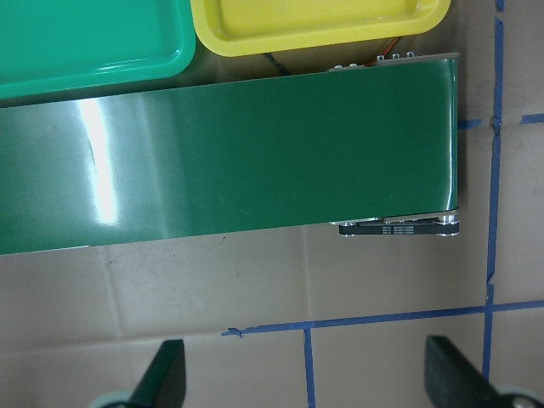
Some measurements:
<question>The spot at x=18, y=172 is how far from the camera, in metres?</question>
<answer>0.394 m.</answer>
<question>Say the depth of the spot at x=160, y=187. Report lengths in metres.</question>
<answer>0.398 m.</answer>
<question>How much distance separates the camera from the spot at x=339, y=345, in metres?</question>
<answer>0.524 m.</answer>
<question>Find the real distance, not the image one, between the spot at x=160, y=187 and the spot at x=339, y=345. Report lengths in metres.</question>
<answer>0.313 m.</answer>
